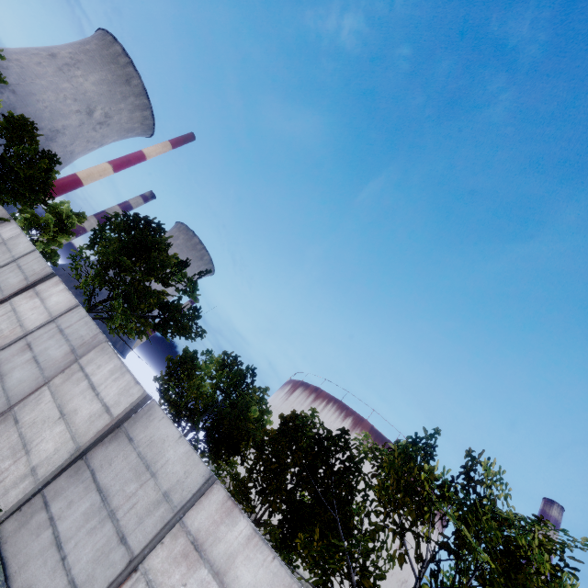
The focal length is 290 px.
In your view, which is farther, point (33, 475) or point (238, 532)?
point (33, 475)

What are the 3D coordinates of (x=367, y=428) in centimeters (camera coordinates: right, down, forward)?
(1652, 3044, 6650)

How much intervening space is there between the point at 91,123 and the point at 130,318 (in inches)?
3223

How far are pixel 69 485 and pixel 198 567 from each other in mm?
3613

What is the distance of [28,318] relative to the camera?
1085 centimetres

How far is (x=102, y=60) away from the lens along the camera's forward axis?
69.4 m

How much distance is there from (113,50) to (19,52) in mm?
18446

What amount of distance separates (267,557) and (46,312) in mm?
11164

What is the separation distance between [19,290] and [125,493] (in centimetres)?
1027

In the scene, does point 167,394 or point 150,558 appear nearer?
point 150,558

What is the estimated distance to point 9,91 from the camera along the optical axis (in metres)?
58.7

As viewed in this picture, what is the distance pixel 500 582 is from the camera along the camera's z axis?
605 cm

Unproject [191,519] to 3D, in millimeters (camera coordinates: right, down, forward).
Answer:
(-2065, 4546, 5926)

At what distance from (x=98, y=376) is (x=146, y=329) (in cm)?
735

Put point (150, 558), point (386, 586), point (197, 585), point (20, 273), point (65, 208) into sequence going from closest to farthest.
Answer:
1. point (197, 585)
2. point (150, 558)
3. point (20, 273)
4. point (65, 208)
5. point (386, 586)

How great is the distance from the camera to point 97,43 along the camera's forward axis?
70.0 meters

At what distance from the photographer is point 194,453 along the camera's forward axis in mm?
6824

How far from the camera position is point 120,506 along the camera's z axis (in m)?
6.22

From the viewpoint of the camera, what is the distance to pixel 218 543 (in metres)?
5.61

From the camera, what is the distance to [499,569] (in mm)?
5652

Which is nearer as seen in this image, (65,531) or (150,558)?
(150,558)

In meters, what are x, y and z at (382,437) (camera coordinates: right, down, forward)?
(19.81, 32.13, 65.69)

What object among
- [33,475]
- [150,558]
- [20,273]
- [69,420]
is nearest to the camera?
[150,558]
